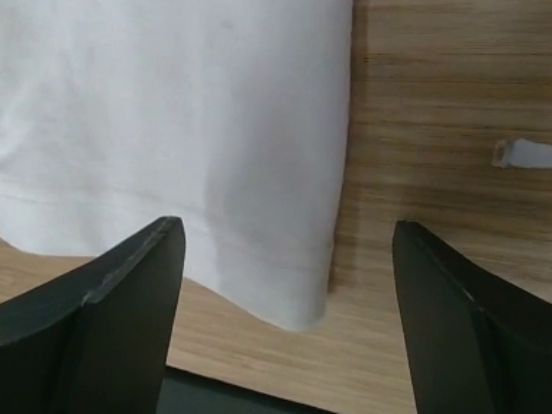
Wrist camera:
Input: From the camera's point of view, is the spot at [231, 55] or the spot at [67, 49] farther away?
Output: the spot at [67, 49]
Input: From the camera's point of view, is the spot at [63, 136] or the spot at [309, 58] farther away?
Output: the spot at [63, 136]
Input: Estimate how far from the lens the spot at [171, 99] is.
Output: 169 mm
